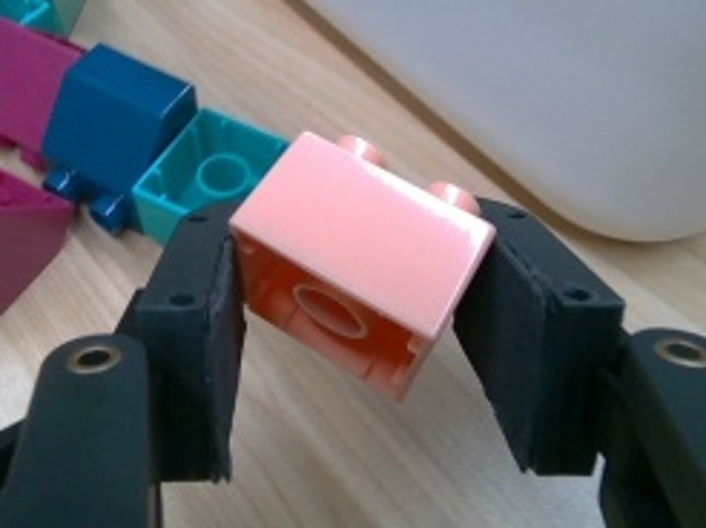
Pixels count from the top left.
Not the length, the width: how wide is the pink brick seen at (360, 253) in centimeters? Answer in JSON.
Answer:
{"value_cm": 3.1}
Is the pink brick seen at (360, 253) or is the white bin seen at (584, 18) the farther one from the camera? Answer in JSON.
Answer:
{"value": "white bin"}
